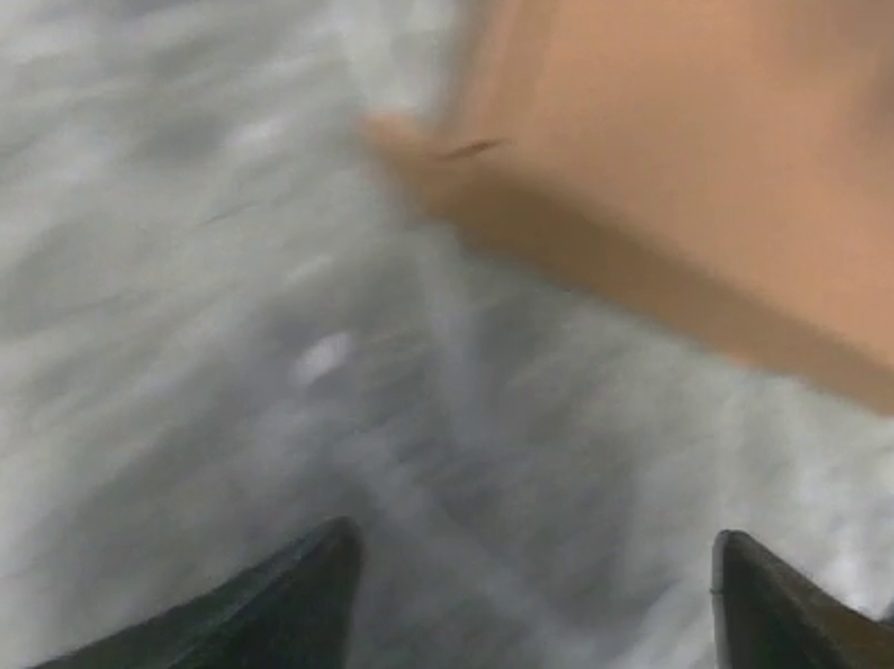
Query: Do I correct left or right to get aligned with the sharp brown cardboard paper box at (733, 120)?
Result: right
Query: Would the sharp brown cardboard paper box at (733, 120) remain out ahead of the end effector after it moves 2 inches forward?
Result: Yes
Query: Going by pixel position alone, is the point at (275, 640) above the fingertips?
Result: No
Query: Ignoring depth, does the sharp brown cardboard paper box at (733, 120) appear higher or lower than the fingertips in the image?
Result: Higher
